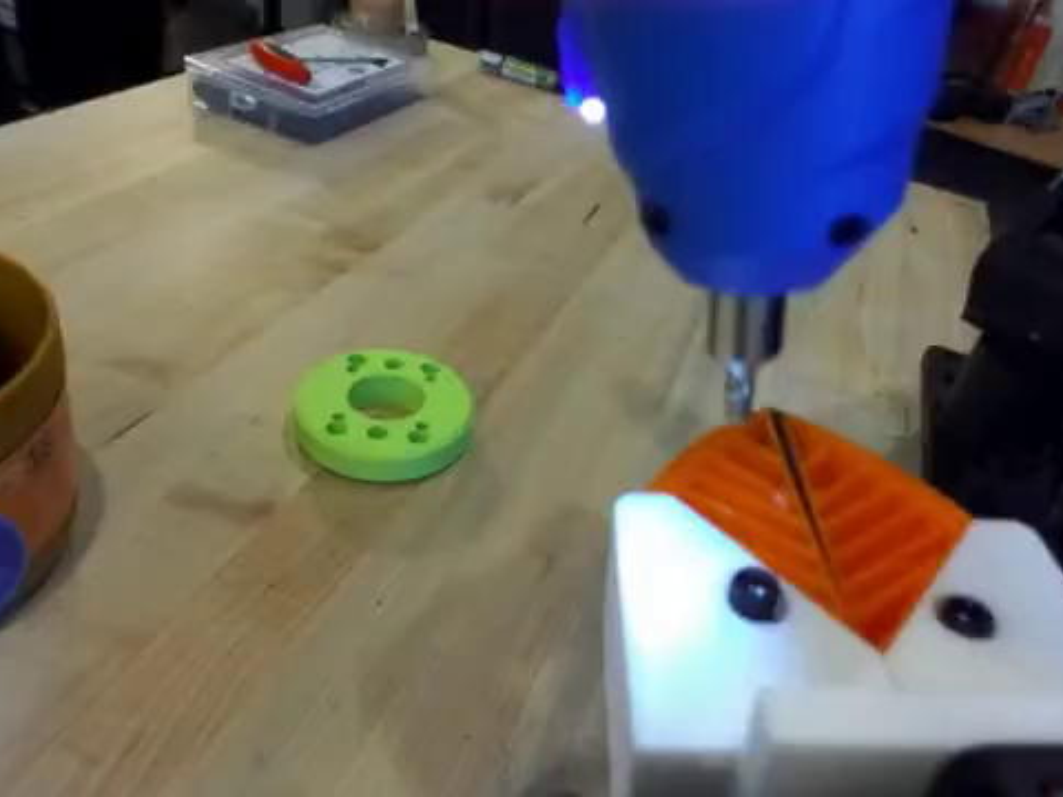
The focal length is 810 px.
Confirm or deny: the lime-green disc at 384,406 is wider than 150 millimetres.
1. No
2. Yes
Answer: 1. No
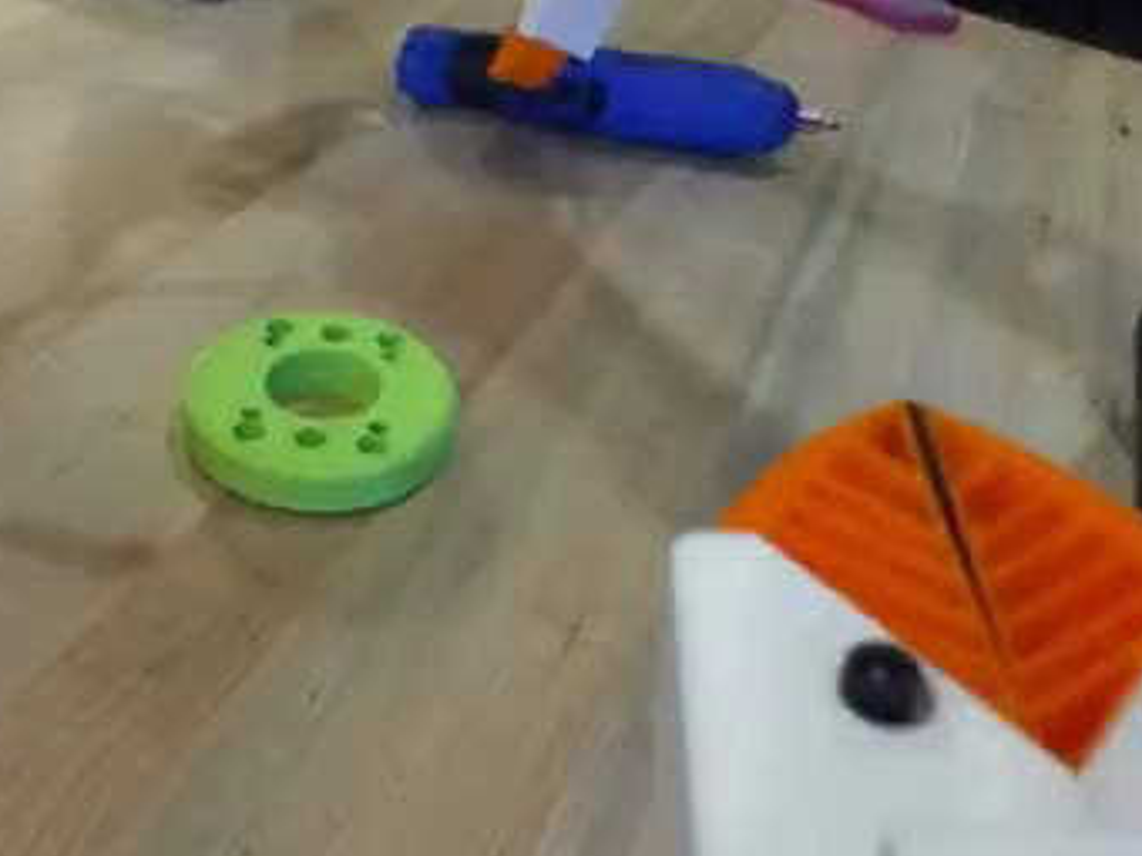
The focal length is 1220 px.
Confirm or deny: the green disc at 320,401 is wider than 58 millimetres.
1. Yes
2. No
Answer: 1. Yes
